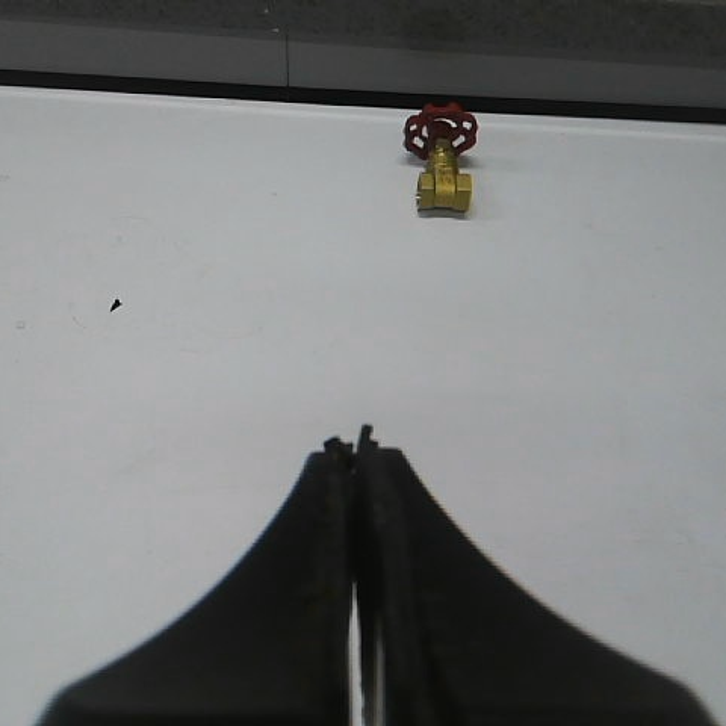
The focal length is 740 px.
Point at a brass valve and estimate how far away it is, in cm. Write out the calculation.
Position in the image: (442, 132)
Edges: (440, 106), (440, 207)
Size in pixels = 207 − 106 = 101 px
Actual size ≈ 7.0 cm
Depth = focal length × actual size / size in pixels = 740 × 7.0 / 101 = 51.3 cm
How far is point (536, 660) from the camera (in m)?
0.065
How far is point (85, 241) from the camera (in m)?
0.463
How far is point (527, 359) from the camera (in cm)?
41.7
